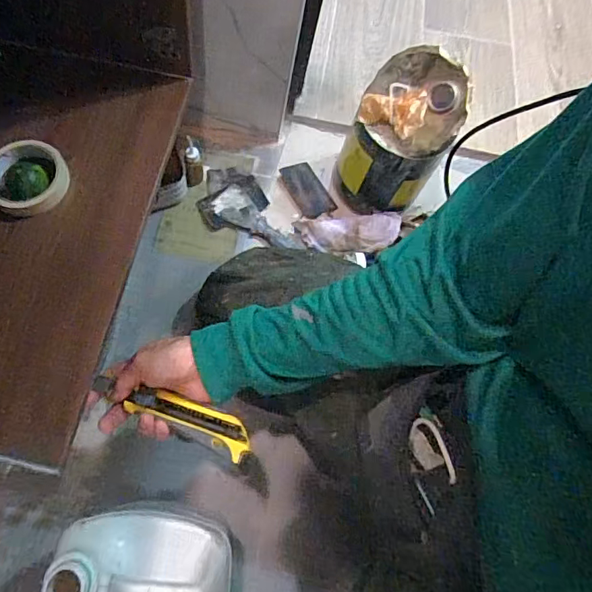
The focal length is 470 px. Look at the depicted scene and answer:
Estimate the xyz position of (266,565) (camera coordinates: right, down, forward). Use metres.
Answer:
(-0.046, 0.354, 0.712)

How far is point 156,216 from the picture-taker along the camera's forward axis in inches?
32.21

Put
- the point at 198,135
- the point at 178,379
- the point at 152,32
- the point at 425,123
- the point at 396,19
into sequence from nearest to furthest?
1. the point at 178,379
2. the point at 152,32
3. the point at 425,123
4. the point at 198,135
5. the point at 396,19

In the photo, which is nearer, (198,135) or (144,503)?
(144,503)

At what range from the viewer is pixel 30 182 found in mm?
534

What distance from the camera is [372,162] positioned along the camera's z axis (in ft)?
2.52

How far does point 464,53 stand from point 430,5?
0.534 feet

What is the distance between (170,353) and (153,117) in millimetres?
403

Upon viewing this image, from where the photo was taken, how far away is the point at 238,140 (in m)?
0.92

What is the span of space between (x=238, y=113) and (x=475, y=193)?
0.61 meters

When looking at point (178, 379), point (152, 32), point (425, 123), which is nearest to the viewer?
point (178, 379)

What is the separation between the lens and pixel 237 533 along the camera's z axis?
28.20 inches

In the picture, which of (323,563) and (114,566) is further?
(323,563)

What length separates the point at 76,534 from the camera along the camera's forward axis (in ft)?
1.69

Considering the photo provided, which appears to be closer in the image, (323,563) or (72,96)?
(72,96)

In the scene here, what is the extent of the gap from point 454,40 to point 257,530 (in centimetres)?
110.1

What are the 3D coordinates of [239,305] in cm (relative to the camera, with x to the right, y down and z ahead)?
(-8.1, 0.8, 66.1)

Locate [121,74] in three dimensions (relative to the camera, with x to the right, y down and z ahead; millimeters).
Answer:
(-247, -315, 608)

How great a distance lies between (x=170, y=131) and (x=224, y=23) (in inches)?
7.49

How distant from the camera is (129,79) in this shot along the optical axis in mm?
618

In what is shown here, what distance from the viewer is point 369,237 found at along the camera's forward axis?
0.83 metres

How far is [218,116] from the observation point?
0.86m

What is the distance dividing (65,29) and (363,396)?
0.58 metres
